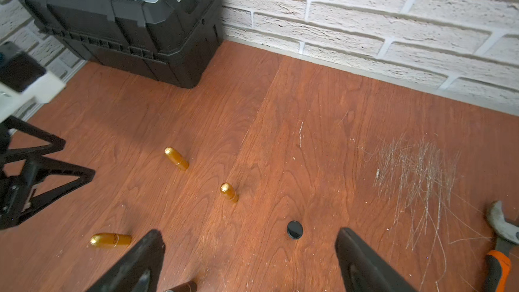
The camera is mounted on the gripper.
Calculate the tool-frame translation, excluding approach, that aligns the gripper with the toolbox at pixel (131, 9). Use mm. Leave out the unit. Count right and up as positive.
-206, 101

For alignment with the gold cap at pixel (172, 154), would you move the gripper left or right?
left

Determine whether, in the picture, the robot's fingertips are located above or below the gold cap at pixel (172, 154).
below

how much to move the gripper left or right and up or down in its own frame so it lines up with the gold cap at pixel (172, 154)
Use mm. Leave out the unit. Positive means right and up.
-134, -101

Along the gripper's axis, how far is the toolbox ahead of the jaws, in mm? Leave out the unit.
321

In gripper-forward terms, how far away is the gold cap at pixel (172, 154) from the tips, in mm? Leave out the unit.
220

